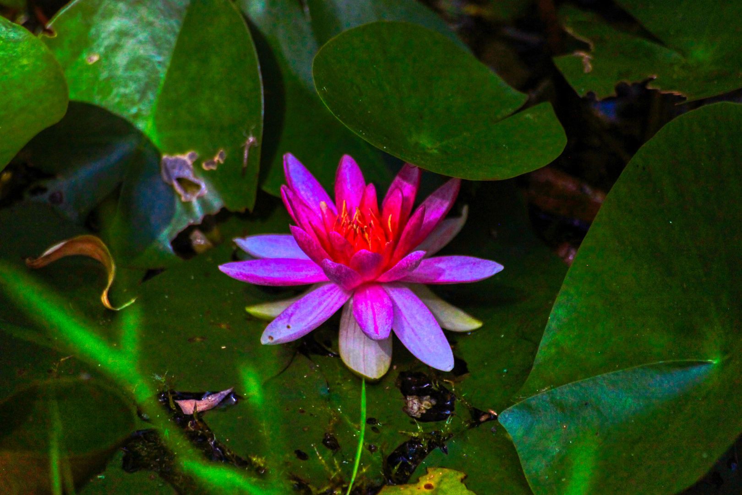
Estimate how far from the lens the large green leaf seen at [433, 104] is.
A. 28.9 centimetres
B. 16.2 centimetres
A.
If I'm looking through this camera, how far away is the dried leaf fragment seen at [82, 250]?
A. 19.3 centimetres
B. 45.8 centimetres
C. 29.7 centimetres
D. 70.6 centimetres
C.
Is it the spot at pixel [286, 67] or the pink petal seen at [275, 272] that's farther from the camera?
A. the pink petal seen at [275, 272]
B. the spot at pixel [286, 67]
B.
